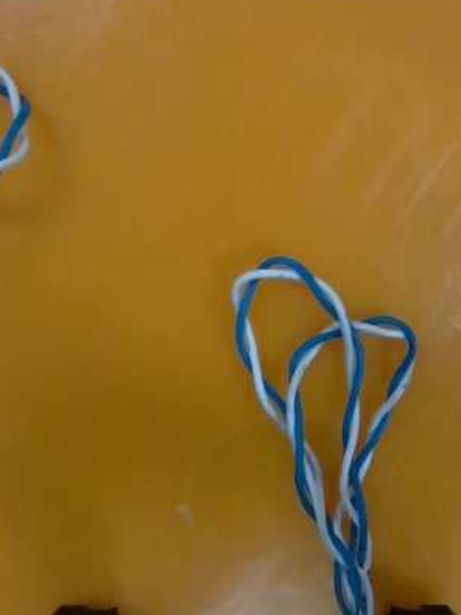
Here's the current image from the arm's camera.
Prompt: Depth estimate for the point at <130, 397>, please. Use millimetres. Number only.
Response: 90

Prompt: what depth is the point at <89, 253> at
Use millimetres. Number only.
Response: 85

Prompt: how far away is the point at <225, 335> from the camera in this shot
Use millimetres. Number only.
Response: 88

Prompt: What depth would a depth sensor at the camera report for the point at <136, 522>? Use millimetres. Number only.
Response: 96

Prompt: Estimate the camera's range to the point at <415, 148>. Use millimetres. Number only.
Response: 81

